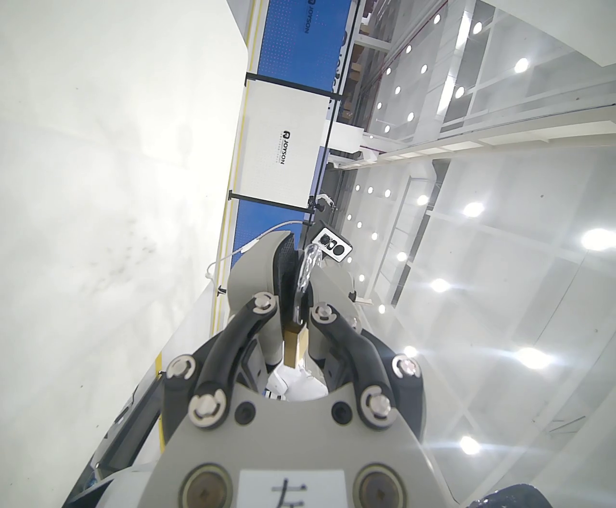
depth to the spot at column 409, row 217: 7.3 m.
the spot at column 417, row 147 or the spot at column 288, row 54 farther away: The spot at column 417, row 147.
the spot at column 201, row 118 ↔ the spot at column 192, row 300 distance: 0.4 m.
